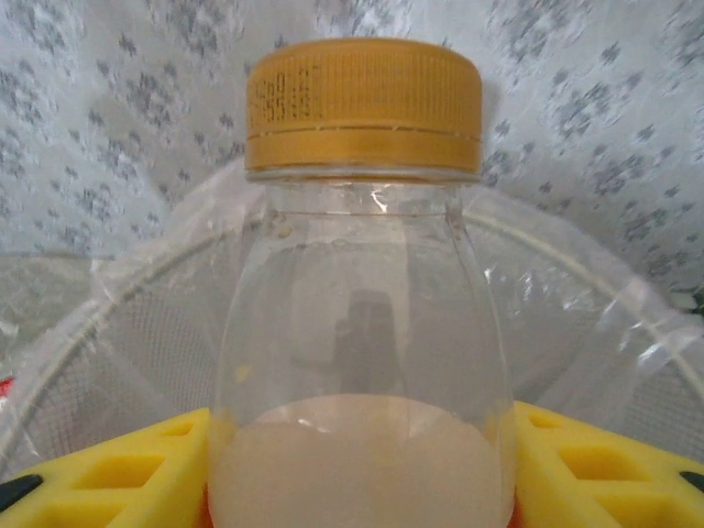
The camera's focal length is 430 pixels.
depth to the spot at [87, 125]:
0.38 m.
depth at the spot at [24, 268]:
0.53 m.
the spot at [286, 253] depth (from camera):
0.07 m.
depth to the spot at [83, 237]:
0.51 m.
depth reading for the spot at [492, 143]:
0.37 m.
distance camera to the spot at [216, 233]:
0.19 m.
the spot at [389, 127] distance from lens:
0.06 m.
